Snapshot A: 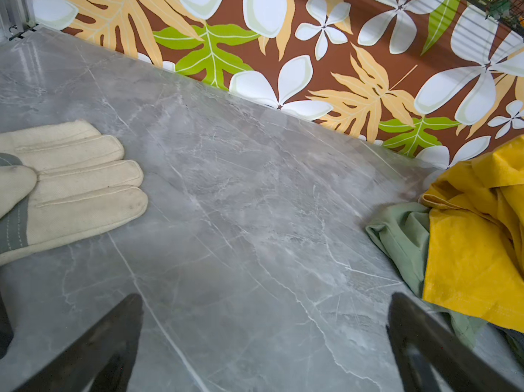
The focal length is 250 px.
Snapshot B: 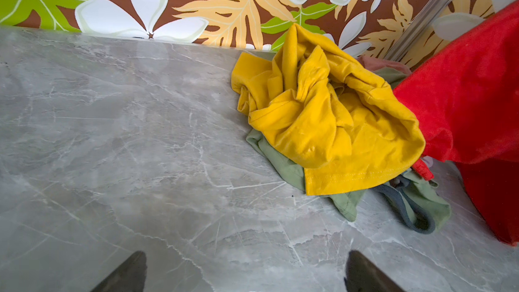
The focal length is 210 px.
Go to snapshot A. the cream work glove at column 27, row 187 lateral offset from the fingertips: 0.21 m left
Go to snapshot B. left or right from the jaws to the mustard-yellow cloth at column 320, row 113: Right
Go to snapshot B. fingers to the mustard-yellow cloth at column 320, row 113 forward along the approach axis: 0.15 m
